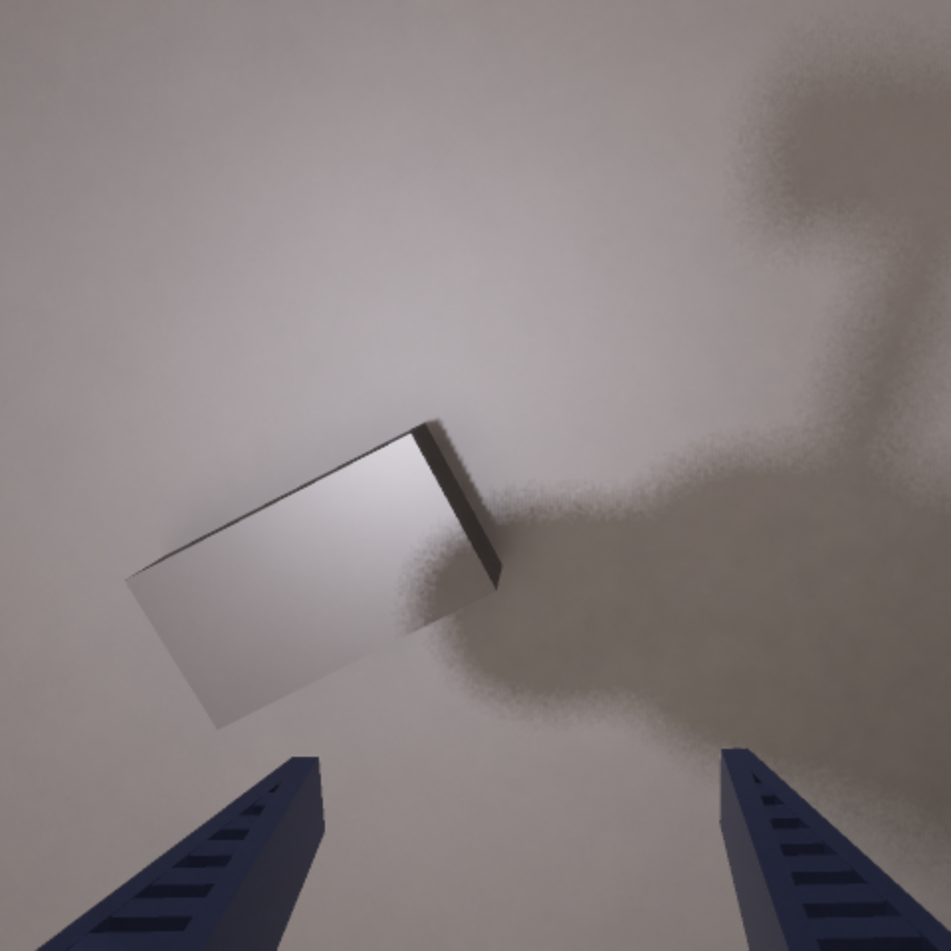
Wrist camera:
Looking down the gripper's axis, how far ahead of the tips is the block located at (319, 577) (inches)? ~4 inches
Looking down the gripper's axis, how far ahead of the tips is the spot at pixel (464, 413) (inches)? ~5 inches
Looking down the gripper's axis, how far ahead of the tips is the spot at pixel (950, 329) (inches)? ~5 inches
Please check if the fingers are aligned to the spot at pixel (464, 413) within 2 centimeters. nope
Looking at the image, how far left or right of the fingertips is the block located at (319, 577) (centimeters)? left by 6 centimeters
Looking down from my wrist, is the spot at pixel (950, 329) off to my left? nope
